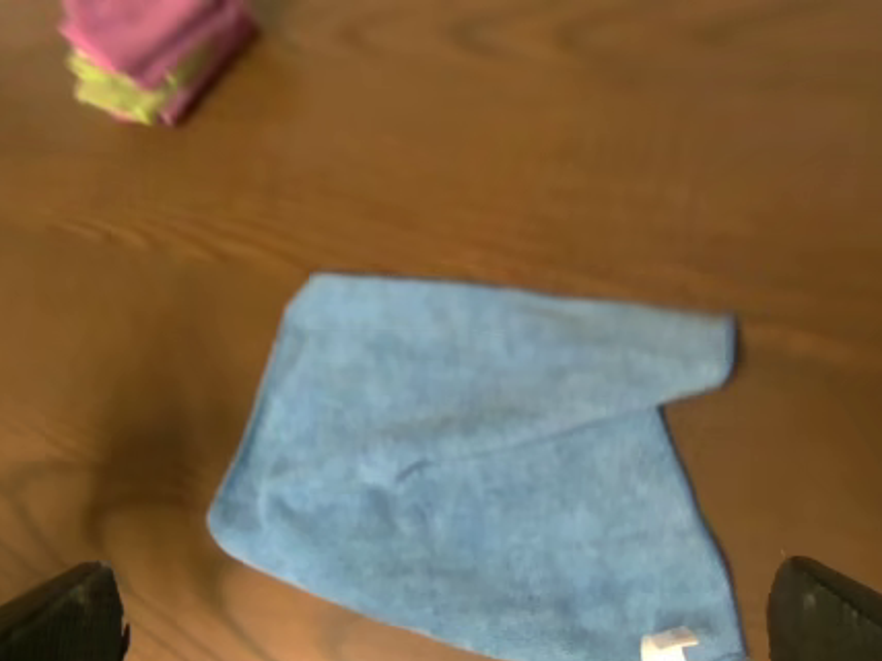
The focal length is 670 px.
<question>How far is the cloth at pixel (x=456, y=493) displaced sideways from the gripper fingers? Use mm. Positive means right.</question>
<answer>11</answer>
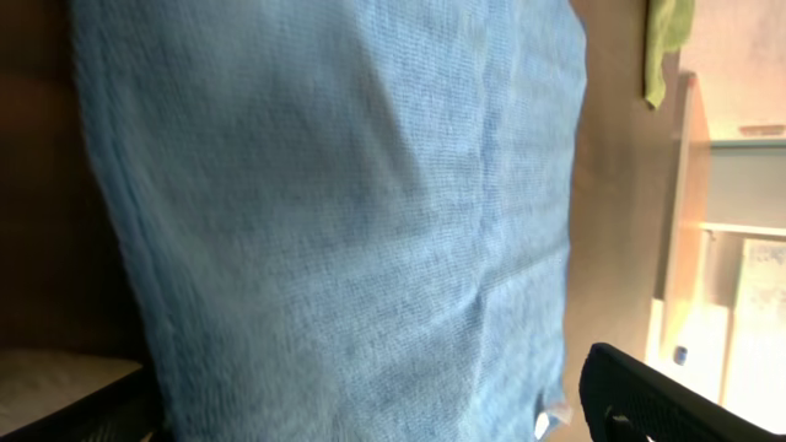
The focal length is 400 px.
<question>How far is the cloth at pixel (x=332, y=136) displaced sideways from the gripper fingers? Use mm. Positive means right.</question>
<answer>-18</answer>
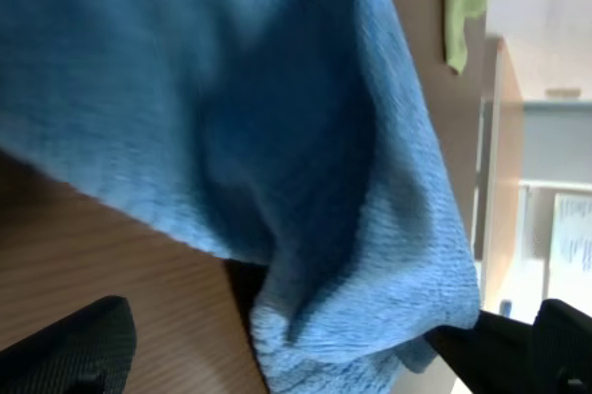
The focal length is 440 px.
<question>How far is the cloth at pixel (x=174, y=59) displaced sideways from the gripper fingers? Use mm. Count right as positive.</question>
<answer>-52</answer>
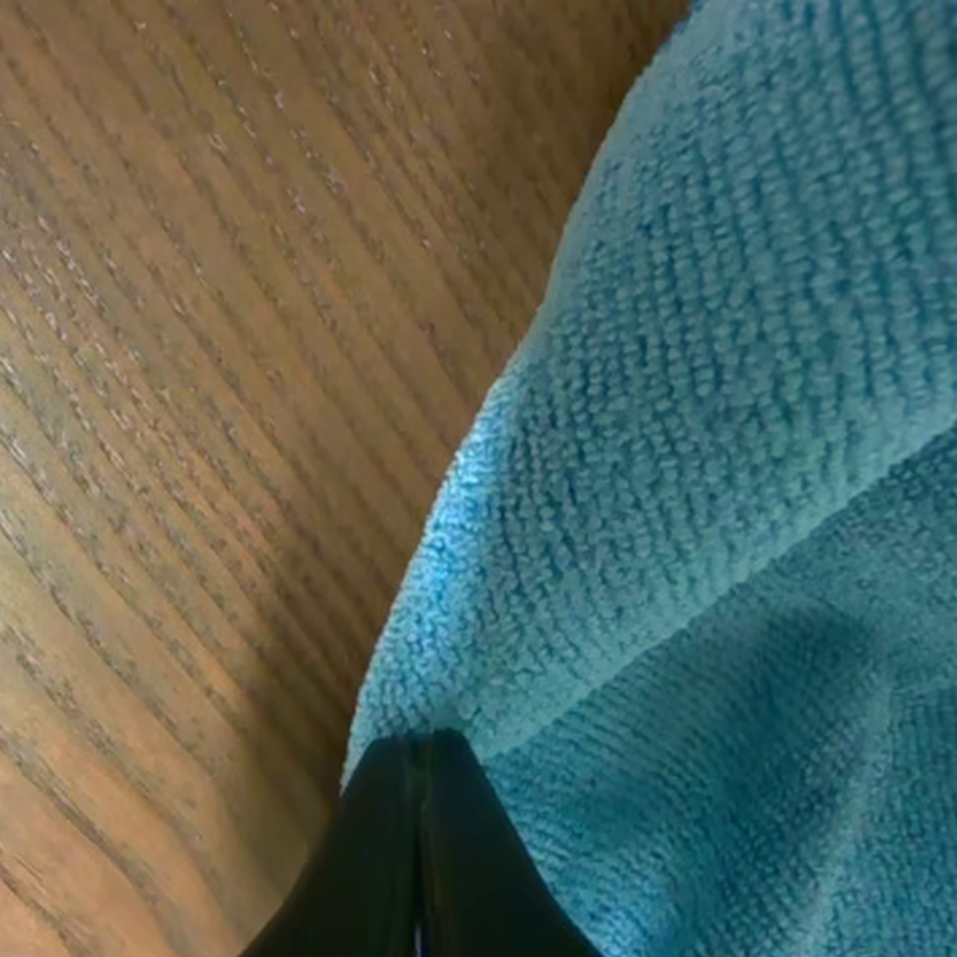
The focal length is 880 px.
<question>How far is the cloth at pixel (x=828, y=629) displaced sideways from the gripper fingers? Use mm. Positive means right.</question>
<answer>55</answer>
